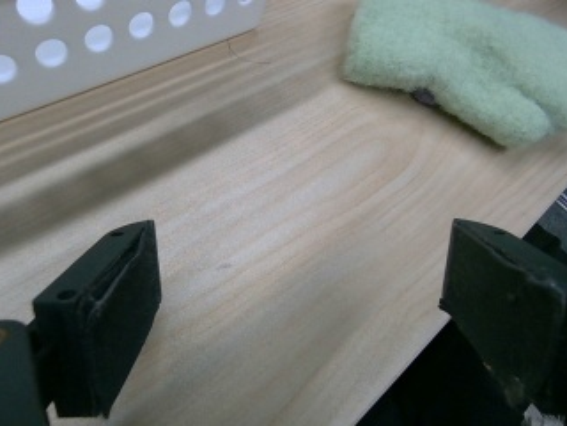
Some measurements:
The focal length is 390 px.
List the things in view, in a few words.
White perforated basket, fuzzy green cloth item, wooden surface, black gripper fingers

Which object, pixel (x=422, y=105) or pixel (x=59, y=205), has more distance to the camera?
Pixel (x=422, y=105).

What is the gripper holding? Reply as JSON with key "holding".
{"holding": null}

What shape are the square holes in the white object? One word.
Round

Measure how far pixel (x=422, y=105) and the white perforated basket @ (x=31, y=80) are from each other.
Around 15.3 cm.

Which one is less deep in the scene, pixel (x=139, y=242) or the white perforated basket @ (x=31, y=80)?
Pixel (x=139, y=242).

